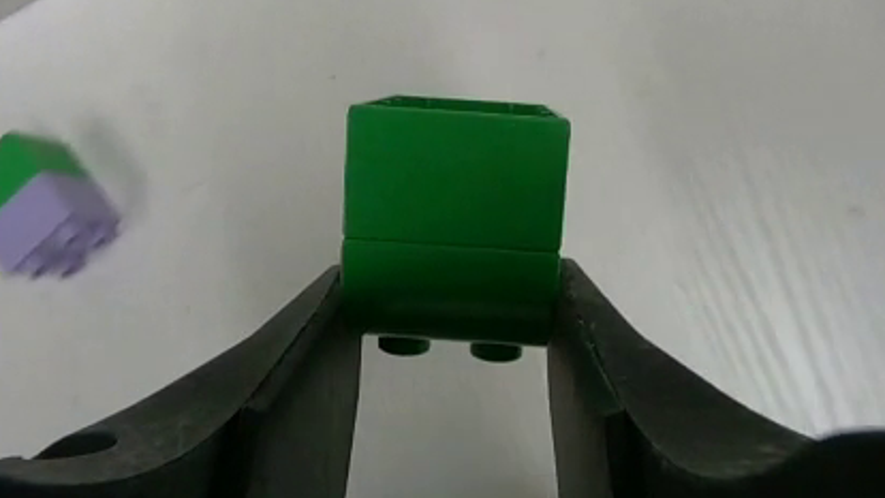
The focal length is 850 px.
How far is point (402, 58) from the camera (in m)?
0.302
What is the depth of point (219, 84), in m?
0.311
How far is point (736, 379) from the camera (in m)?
0.272
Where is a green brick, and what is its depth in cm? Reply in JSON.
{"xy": [18, 157], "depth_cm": 28.5}
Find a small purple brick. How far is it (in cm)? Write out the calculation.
Pixel: (60, 216)
Edges: (4, 270), (96, 187)
Apparent size = sqrt((96 - 4)^2 + (270 - 187)^2) = 124 px
Physical size: about 4.1 cm
Depth = focal length * physical size / apparent size = 850 * 4.1 / 124 = 28.1 cm
